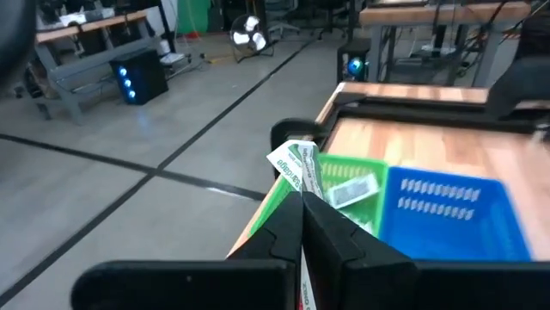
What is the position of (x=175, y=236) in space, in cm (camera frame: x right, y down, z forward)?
(-52.7, 41.0, 144.7)

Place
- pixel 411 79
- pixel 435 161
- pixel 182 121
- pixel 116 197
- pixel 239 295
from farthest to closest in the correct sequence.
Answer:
1. pixel 182 121
2. pixel 411 79
3. pixel 116 197
4. pixel 435 161
5. pixel 239 295

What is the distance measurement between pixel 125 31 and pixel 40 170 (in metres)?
1.875

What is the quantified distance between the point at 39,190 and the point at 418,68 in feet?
9.914

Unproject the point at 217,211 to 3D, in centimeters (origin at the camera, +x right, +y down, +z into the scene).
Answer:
(-33.3, 30.3, 157.1)

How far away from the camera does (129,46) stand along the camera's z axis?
3.079m

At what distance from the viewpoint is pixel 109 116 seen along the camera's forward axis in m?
2.904

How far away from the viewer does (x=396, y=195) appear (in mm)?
330

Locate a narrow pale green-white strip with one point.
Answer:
[296,166]

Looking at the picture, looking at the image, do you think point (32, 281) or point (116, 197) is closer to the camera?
point (32, 281)

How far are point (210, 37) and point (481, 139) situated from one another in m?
5.328

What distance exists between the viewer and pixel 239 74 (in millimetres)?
3512

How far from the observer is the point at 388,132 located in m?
0.488

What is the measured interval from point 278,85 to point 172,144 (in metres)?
1.355

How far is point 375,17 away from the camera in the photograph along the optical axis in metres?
1.504

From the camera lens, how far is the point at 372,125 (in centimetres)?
51.2

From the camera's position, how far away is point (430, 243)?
29.6 centimetres

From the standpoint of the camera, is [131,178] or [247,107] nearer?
[131,178]
